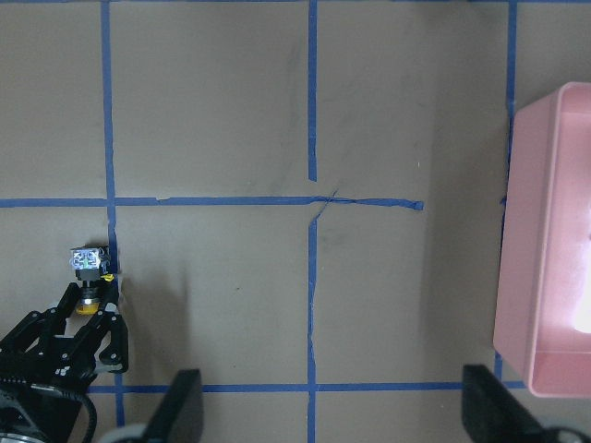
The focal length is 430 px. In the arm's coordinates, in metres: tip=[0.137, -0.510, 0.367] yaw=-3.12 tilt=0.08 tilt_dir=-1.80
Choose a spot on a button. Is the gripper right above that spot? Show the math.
Button: at (87, 277)
Spot straight below the gripper: (304, 261)
Offset right in the image ≈ -0.253 m
Offset up in the image ≈ -0.010 m
Image right, in the arm's axes = (cos(yaw), sin(yaw)) = (cos(-3.12), sin(-3.12)) = (-1.000, -0.022)
Image up, in the arm's axes = (-sin(yaw), cos(yaw)) = (0.022, -1.000)
Move = offset right · image right + offset up · image up = -0.253 · (-1.000, -0.022) + (-0.010) · (0.022, -1.000) = (0.253, 0.016) m
Goal = tip + move = (0.137, -0.510) + (0.253, 0.016) = (0.390, -0.494) m
Length of the move = √(0.253² + 0.016²) = 0.254 m
Lined up (within 0.02 m)? 0.254 ≥ 0.02, so no
